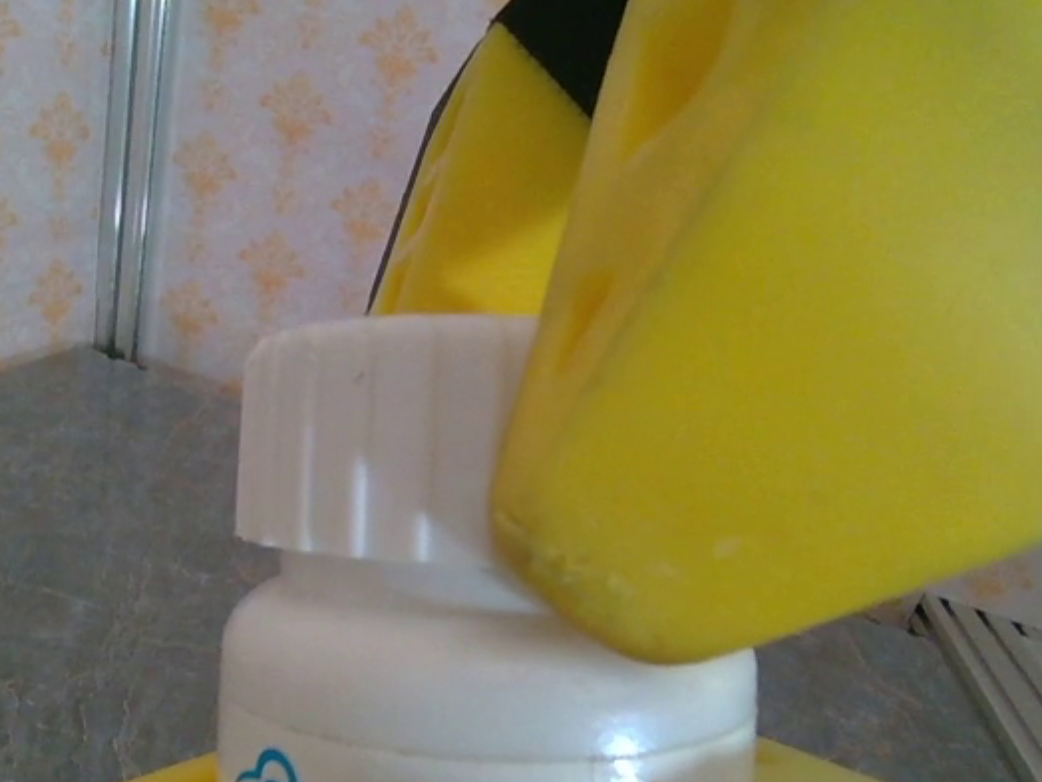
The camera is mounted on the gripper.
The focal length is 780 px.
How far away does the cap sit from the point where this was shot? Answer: 49 millimetres
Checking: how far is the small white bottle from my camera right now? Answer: 47 millimetres
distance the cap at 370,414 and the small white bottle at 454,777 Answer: 23 millimetres
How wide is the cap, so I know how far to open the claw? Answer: 15 millimetres
